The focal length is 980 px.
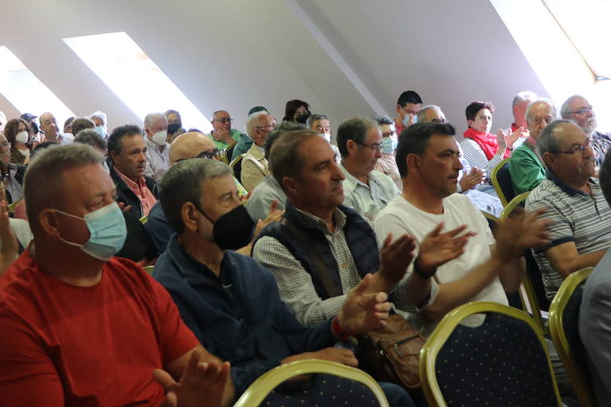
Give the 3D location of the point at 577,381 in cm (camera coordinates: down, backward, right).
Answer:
(40, -222, 61)

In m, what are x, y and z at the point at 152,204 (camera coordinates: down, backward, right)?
(0.00, -4.97, -0.78)

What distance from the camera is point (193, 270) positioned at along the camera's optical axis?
2.46 meters

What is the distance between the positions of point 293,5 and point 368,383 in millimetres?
7907

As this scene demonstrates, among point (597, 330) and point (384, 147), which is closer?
point (597, 330)

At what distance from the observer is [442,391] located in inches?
78.6

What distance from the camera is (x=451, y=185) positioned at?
3.19 metres

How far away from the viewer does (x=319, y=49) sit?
9653 millimetres

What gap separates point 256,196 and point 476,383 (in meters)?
2.18

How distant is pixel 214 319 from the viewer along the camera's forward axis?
2.43 m

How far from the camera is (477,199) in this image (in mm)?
5632

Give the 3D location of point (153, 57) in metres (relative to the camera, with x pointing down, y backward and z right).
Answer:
(-1.74, -11.49, -1.81)

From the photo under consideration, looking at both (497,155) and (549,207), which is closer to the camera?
(549,207)

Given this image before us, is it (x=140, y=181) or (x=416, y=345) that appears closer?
(x=416, y=345)

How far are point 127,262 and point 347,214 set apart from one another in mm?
1054

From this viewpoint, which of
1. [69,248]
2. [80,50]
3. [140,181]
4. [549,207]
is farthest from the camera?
[80,50]

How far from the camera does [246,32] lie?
33.3 feet

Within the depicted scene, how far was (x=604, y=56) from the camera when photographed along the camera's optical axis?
9256 mm

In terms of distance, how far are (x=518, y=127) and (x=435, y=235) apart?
5.21 m

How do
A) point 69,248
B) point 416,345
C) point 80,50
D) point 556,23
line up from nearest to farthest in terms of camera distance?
1. point 69,248
2. point 416,345
3. point 556,23
4. point 80,50

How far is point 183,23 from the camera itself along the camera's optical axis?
10672 millimetres

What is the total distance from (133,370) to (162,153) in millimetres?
7037

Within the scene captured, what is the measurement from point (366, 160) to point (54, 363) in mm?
2772
